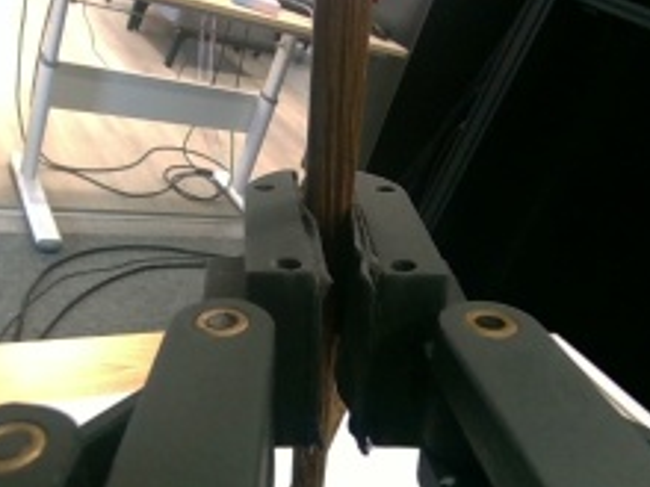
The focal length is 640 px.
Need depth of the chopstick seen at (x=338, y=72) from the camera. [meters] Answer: Estimated at 0.088 m.
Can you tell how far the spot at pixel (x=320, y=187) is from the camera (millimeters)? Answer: Its depth is about 96 mm.
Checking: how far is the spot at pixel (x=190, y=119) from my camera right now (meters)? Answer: Roughly 2.107 m from the viewpoint.
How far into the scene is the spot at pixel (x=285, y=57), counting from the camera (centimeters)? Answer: The spot at pixel (x=285, y=57) sits about 214.3 cm away.
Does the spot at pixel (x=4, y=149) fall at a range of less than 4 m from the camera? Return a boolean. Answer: True
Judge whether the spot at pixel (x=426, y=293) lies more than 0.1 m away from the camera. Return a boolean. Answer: False
